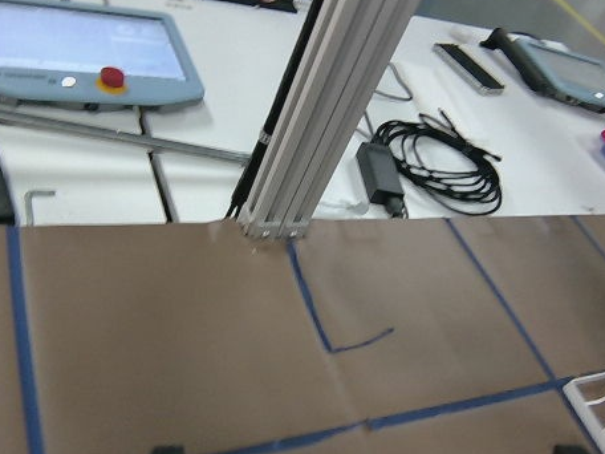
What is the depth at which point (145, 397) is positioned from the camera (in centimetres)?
46.7

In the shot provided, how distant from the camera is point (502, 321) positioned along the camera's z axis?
663 mm

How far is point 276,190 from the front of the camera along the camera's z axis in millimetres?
564

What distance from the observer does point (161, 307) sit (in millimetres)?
526

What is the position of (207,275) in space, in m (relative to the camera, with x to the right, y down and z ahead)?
(-0.087, 0.044, 0.566)

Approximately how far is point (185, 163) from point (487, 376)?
0.433 meters

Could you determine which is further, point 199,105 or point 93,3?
point 93,3

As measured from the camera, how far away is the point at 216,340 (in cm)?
52.2

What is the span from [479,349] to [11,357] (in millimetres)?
429

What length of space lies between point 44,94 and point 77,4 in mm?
218

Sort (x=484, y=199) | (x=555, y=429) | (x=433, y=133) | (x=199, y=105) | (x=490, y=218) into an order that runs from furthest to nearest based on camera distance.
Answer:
1. (x=433, y=133)
2. (x=484, y=199)
3. (x=199, y=105)
4. (x=490, y=218)
5. (x=555, y=429)

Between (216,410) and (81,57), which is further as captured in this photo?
(81,57)

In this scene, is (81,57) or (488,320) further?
(81,57)

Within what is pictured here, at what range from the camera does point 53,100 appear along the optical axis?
0.732 m

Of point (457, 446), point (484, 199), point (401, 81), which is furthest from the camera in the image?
point (401, 81)

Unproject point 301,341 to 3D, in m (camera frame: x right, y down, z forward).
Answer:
(-0.001, 0.103, 0.552)

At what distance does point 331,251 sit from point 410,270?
3.72 inches

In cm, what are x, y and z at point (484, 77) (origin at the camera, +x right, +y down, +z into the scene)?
(37.5, -30.7, 125.8)

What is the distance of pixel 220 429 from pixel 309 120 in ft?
0.835

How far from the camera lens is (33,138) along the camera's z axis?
70.4cm

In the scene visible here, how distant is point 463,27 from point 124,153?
1006mm

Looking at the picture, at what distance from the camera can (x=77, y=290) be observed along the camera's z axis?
50.9 centimetres

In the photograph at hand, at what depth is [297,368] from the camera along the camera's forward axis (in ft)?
1.743
